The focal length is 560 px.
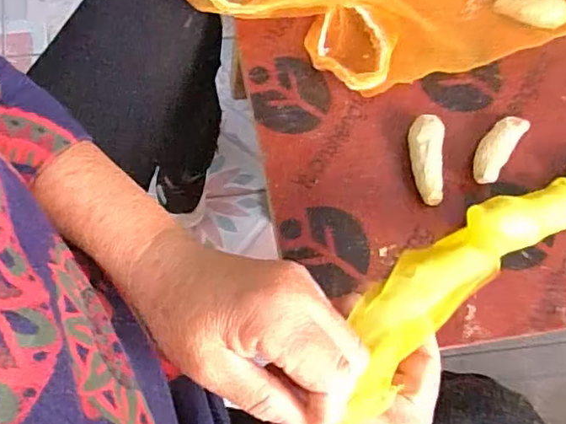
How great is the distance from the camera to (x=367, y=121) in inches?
18.64

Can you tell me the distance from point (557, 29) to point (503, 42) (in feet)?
0.169

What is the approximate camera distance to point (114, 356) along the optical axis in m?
0.252

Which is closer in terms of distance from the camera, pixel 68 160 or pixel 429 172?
pixel 68 160

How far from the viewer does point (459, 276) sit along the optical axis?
0.354 m

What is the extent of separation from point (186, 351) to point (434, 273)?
0.167 m

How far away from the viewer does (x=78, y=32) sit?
1.494 feet

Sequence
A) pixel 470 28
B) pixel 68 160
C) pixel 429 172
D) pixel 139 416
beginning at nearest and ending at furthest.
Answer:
1. pixel 139 416
2. pixel 68 160
3. pixel 429 172
4. pixel 470 28

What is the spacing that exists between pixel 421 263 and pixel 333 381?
0.132 m

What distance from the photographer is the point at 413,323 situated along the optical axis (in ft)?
1.088

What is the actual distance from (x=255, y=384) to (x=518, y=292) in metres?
0.270

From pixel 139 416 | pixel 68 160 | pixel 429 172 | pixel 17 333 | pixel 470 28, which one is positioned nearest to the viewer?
pixel 17 333

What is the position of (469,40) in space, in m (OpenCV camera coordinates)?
(0.154, -0.144, 0.505)

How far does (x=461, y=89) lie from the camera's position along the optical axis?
0.498 metres

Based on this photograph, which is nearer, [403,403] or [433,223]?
[403,403]

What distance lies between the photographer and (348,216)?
0.441 meters

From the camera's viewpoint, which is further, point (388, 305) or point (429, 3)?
point (429, 3)

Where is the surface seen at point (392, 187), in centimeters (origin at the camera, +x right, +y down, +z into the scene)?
(8.5, -1.8, 45.6)

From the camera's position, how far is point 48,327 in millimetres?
196

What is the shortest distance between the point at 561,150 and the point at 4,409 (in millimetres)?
468

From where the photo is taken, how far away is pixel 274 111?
46.3 centimetres

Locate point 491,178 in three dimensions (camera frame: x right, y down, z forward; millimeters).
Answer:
(158, -25, 458)

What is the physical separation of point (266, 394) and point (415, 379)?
11.4cm
